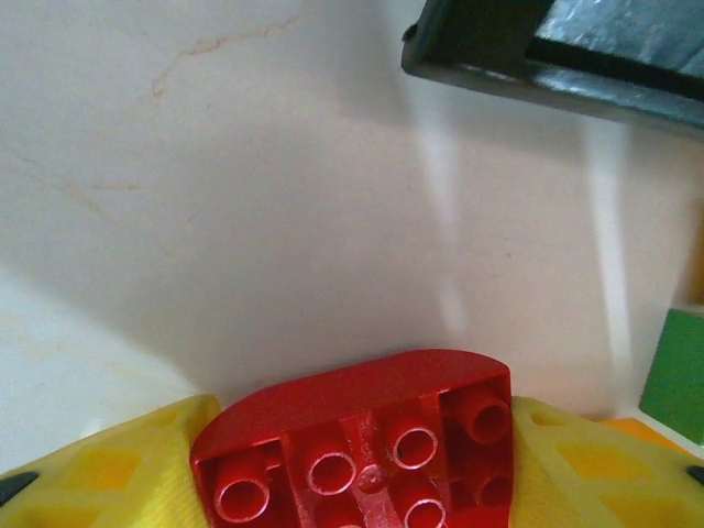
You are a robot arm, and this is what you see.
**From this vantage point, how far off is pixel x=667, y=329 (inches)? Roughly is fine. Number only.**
5

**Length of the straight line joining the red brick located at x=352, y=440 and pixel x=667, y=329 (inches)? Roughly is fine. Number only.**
4

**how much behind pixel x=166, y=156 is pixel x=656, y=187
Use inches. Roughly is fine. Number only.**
1

